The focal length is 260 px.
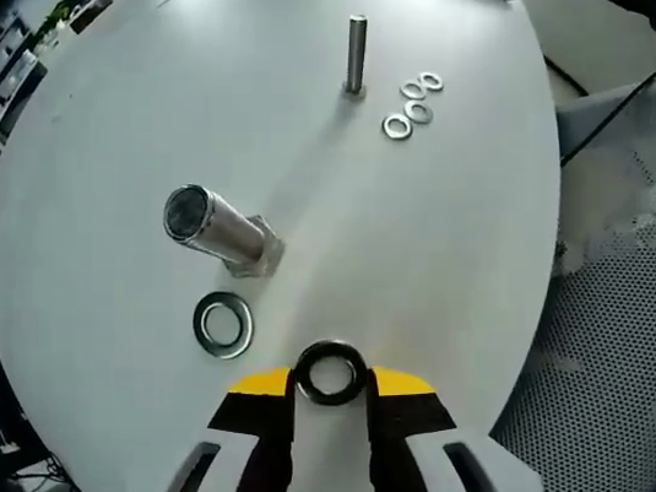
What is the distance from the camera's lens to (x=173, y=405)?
0.399ft

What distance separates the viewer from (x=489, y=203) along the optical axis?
0.139m

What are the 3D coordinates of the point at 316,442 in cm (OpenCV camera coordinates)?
(-0.6, 11.1, 11.7)

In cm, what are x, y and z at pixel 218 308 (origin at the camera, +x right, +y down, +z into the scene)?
(-6.1, 3.4, 13.2)

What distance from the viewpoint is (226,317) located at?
0.131 m

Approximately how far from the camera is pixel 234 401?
0.076 metres

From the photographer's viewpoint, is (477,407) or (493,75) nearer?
(477,407)

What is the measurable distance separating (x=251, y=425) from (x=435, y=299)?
0.108 metres

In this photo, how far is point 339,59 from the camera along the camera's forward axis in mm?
163

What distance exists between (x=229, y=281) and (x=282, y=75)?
150 mm

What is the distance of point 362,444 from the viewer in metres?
0.116

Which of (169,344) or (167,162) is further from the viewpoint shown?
(167,162)

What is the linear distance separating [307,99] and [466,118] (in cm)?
11.3

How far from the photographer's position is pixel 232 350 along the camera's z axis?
0.125 metres

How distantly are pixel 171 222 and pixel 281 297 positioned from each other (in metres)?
0.076

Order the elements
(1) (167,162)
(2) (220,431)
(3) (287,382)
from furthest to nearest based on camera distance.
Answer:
(1) (167,162)
(3) (287,382)
(2) (220,431)

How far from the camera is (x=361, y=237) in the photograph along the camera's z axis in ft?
0.450

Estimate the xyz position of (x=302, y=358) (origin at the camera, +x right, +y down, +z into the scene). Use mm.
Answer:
(-13, 56, 121)

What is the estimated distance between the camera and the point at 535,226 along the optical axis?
0.443ft

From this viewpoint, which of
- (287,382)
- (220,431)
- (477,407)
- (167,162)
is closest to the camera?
(220,431)

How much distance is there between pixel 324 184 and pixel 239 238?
0.065 m

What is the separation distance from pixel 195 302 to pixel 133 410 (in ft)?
0.360
